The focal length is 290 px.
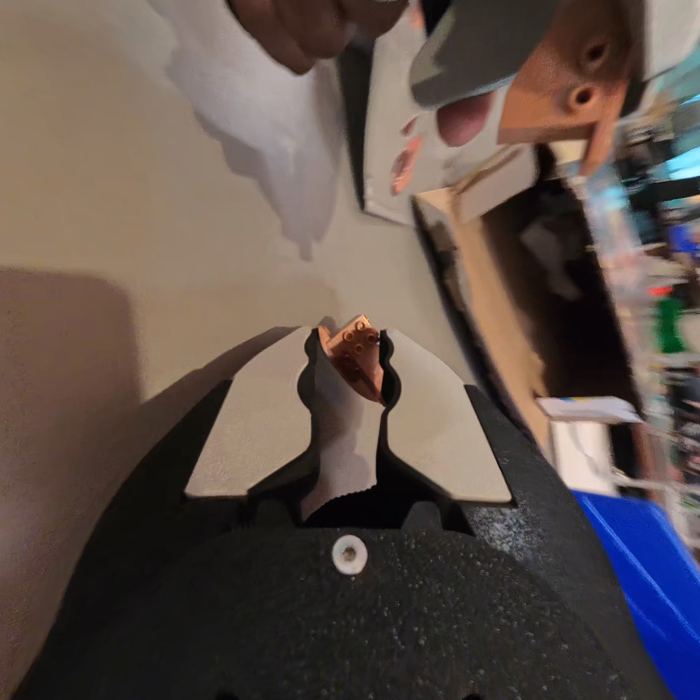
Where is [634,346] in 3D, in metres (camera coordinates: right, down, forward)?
(0.256, -0.003, 0.264)

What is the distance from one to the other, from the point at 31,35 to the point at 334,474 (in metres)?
0.212

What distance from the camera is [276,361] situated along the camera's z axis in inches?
4.04

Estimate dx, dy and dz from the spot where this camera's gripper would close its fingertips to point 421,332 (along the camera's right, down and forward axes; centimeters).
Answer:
(5.2, -0.4, 6.9)

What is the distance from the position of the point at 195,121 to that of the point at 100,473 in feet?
0.505

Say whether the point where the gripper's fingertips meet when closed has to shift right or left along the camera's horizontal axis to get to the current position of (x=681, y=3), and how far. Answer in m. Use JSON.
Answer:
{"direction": "right", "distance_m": 0.056}

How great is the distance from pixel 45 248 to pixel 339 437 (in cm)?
13.8

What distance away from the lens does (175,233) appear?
12.4 cm

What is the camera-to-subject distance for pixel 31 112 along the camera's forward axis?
0.103 metres

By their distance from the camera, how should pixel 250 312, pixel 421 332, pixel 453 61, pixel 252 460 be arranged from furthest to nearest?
pixel 421 332
pixel 250 312
pixel 453 61
pixel 252 460

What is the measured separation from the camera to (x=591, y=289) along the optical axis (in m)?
0.368

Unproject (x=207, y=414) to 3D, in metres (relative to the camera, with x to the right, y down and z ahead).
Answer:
(-0.039, 0.018, 0.081)

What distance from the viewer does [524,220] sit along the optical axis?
36.4cm

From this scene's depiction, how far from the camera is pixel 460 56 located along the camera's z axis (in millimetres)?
93

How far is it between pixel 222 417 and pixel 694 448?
2.377 m

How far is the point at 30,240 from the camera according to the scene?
0.097 meters

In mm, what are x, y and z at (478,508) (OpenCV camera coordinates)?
(27, 33, 61)

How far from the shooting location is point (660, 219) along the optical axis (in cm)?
286.5

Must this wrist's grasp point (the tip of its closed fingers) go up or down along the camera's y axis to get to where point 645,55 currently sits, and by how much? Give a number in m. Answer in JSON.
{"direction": "up", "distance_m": 0.046}

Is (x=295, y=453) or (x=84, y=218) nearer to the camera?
(x=295, y=453)

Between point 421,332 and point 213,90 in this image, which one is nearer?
point 213,90

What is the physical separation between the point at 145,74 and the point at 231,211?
0.209 feet

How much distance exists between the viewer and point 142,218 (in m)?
0.118

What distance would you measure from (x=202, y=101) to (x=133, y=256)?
0.292 feet

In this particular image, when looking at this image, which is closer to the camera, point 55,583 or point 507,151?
point 55,583

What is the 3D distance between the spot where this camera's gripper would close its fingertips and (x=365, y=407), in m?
0.050

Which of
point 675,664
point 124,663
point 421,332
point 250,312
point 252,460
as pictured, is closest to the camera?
point 124,663
